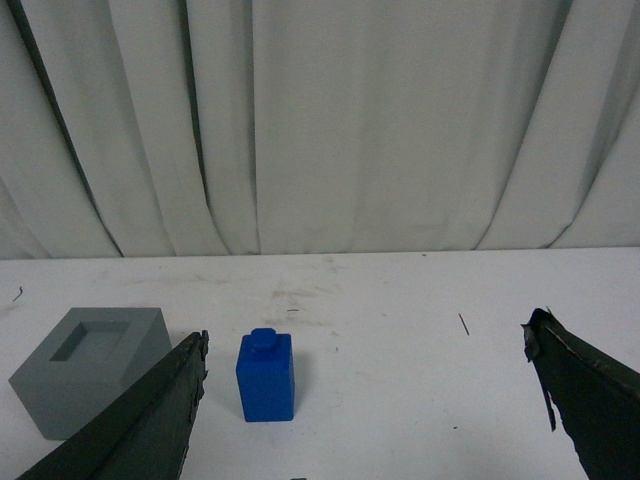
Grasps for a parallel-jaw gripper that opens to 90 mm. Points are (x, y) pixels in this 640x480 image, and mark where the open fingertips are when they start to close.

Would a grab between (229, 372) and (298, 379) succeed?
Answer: Yes

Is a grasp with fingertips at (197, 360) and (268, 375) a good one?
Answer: No

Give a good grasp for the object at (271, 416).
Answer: [[229, 363], [302, 362]]

